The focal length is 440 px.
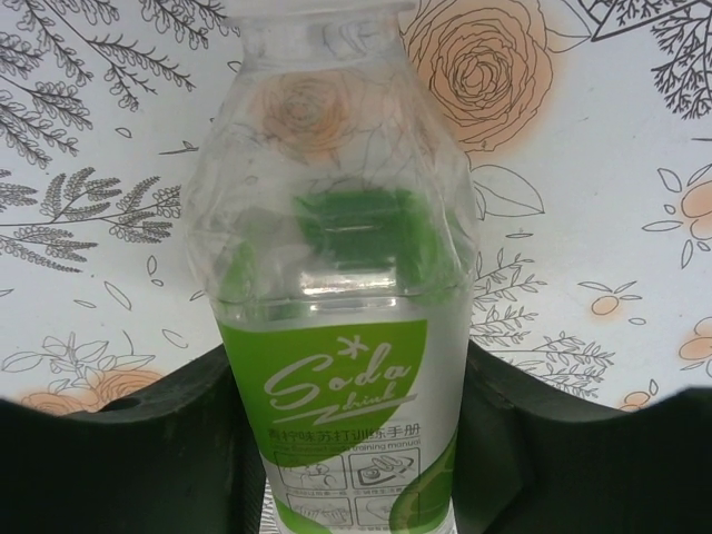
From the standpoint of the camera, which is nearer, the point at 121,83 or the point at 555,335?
the point at 121,83

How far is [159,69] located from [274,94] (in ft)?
0.10

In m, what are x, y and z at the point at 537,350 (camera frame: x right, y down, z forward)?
(0.067, 0.030, 0.157)

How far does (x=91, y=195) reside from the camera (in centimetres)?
13.0

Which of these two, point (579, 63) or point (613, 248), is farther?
point (613, 248)

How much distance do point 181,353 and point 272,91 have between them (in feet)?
0.34

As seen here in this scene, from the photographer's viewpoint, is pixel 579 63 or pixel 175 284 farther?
pixel 175 284

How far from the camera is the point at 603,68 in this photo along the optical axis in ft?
0.35

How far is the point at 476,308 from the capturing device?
0.15m

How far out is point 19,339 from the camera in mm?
163

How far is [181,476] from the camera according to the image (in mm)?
69

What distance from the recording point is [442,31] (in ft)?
0.34

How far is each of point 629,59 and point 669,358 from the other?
10.9 cm

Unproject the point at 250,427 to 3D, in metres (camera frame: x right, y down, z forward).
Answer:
(-0.024, 0.039, 0.105)

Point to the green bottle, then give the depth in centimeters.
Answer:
(334, 223), 7.8 centimeters

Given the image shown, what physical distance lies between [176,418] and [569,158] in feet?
0.38

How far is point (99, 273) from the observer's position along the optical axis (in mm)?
145

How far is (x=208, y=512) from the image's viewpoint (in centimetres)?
8.0
